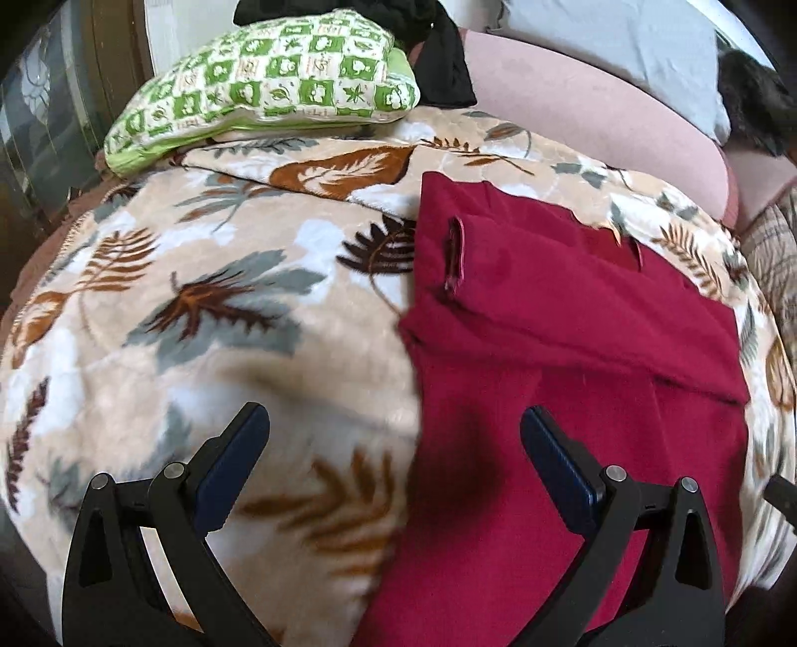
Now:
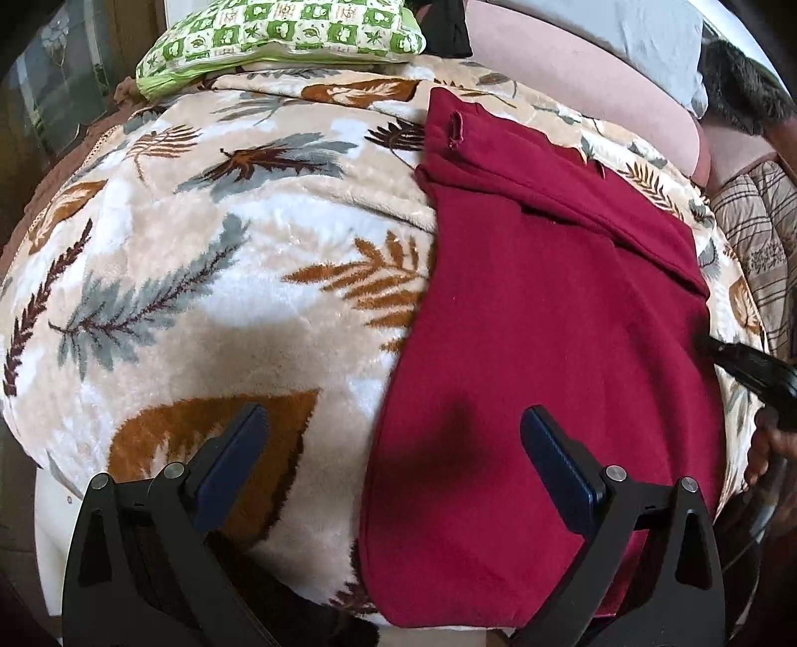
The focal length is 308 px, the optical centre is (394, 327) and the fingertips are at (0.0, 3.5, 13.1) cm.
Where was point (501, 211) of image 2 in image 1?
[511, 390]
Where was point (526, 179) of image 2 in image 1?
[548, 325]
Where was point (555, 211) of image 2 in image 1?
[584, 367]
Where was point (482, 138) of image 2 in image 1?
[491, 259]
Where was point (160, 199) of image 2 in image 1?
[109, 354]
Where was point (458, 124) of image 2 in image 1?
[458, 241]
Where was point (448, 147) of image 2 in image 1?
[443, 288]
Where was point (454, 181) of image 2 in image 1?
[448, 347]
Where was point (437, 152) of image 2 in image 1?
[428, 290]
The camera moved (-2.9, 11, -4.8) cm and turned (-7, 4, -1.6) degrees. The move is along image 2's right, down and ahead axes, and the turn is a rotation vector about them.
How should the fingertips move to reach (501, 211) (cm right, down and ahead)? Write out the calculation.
Match in image 1: (511, 390)
Lens distortion: too large to triangulate
Depth ≈ 21.9 cm
Right of the camera ≈ 8.4 cm
Down from the camera ≈ -9.0 cm
Offset = (right, down, depth) - fingertips = (8.4, -9.0, 21.9) - (0.0, 3.5, 13.1) = (8.4, -12.5, 8.8) cm
Would the fingertips close on that exact spot? no
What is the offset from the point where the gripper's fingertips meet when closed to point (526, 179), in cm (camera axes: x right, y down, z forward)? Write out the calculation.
Match in image 1: (548, 325)
Lens distortion: too large to triangulate
Depth ≈ 22.9 cm
Right of the camera ≈ 11.5 cm
Down from the camera ≈ -12.9 cm
Offset = (right, down, depth) - fingertips = (11.5, -12.9, 22.9) - (0.0, 3.5, 13.1) = (11.5, -16.4, 9.8) cm
Would the fingertips close on that exact spot? no
